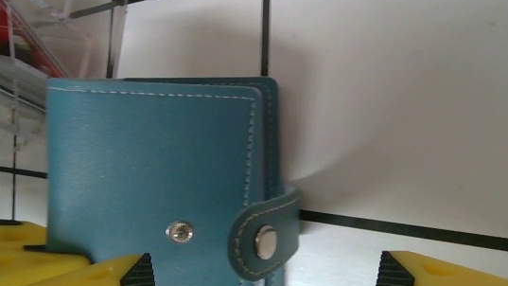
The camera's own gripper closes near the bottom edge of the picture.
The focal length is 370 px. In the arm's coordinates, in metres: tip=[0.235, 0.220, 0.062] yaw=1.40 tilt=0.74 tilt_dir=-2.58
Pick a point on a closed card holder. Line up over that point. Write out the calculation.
Closed card holder: at (153, 178)
Spot straight below the gripper: (339, 234)
Error right in the picture ≈ -0.047 m
Error up in the picture ≈ 0.022 m
Picture right, in the arm's axes = (cos(yaw), sin(yaw)) = (cos(1.40), sin(1.40)) = (0.170, 0.985)
Picture up, in the arm's axes = (-sin(yaw), cos(yaw)) = (-0.985, 0.170)
Move = error right × picture right + error up × picture up = -0.047 × (0.170, 0.985) + 0.022 × (-0.985, 0.170) = (-0.030, -0.043) m
Target = tip + move = (0.235, 0.220) + (-0.030, -0.043) = (0.205, 0.177) m
Distance to move = √((-0.030)² + (-0.043)²) = 0.052 m
Lined up before moving (within 0.02 m)? 0.052 ≥ 0.02, so no
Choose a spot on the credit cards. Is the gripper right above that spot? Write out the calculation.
Credit cards: at (2, 12)
Spot straight below the gripper: (339, 234)
Error right in the picture ≈ -0.134 m
Error up in the picture ≈ 0.097 m
Picture right, in the arm's axes = (cos(yaw), sin(yaw)) = (cos(1.40), sin(1.40)) = (0.170, 0.985)
Picture up, in the arm's axes = (-sin(yaw), cos(yaw)) = (-0.985, 0.170)
Move = error right × picture right + error up × picture up = -0.134 × (0.170, 0.985) + 0.097 × (-0.985, 0.170) = (-0.118, -0.115) m
Target = tip + move = (0.235, 0.220) + (-0.118, -0.115) = (0.117, 0.105) m
Distance to move = √((-0.118)² + (-0.115)²) = 0.165 m
Lined up (within 0.02 m)? 0.165 ≥ 0.02, so no
